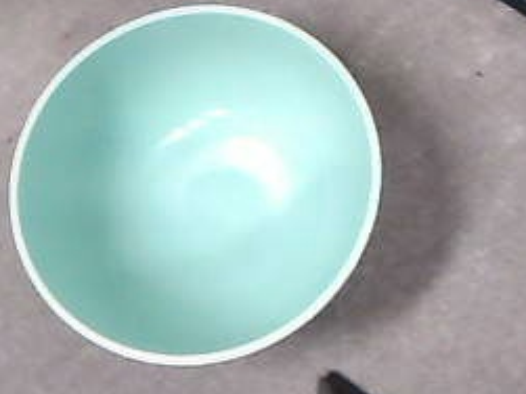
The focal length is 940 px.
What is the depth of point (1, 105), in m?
0.393
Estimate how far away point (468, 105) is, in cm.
34.0
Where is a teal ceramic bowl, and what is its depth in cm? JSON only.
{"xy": [195, 181], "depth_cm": 35.8}
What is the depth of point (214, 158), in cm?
35.8
